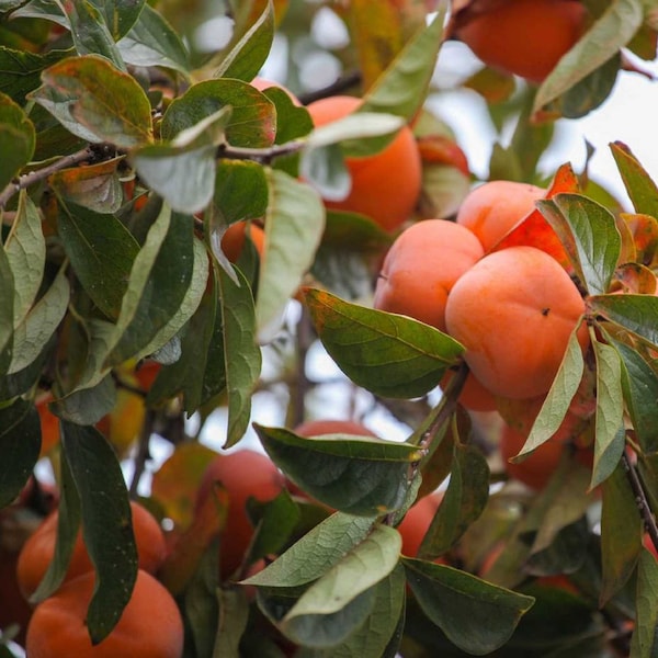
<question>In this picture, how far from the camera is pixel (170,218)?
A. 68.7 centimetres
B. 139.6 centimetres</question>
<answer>A. 68.7 centimetres</answer>
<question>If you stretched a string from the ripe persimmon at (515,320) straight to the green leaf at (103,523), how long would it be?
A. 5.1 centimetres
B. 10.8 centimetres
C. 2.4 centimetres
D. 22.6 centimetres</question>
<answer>D. 22.6 centimetres</answer>
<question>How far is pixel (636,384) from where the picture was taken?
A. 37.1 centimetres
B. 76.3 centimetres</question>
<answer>B. 76.3 centimetres</answer>
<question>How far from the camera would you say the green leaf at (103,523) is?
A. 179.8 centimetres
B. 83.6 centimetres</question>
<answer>B. 83.6 centimetres</answer>
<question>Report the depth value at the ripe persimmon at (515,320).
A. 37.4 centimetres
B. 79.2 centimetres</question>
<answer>B. 79.2 centimetres</answer>
